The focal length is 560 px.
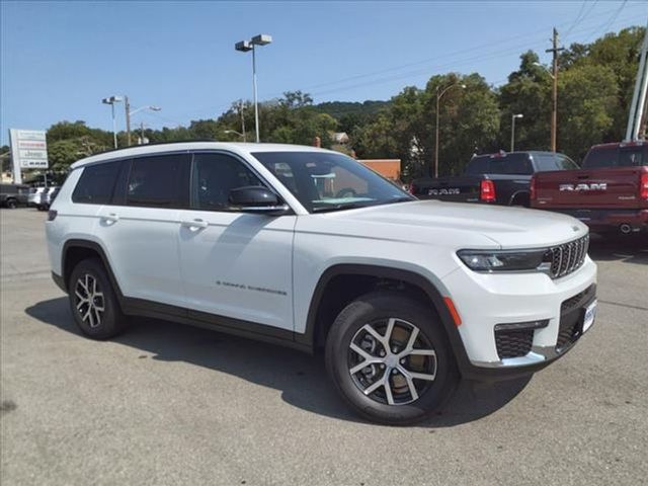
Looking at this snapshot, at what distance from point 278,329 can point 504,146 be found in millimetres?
57225

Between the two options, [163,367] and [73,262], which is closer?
[163,367]

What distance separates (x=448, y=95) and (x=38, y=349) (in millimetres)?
55700

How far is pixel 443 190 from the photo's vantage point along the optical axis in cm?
1087

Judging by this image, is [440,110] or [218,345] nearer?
[218,345]

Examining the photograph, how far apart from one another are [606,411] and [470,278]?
1371 mm

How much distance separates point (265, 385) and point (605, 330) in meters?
3.23

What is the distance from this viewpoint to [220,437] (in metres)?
3.39

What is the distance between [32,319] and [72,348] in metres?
1.57

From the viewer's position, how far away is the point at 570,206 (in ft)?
30.8

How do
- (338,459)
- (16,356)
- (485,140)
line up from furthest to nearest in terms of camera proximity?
(485,140), (16,356), (338,459)

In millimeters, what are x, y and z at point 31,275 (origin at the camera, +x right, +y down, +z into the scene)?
(-5029, 567, 9695)

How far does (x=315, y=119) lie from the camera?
7306 cm

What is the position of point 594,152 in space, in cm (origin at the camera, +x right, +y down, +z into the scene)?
(551, -184, 1145)

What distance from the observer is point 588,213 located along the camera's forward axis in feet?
29.9

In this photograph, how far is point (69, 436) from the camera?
348 centimetres

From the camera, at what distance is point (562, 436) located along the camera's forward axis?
10.6ft

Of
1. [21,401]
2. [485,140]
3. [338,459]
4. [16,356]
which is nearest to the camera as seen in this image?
[338,459]

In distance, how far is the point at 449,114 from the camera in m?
55.9

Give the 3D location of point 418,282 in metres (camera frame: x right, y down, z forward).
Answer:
(0.55, 0.23, 3.26)

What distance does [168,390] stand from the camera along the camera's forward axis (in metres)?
4.17

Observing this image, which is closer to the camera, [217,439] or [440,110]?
[217,439]

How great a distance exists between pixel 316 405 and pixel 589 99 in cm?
5090
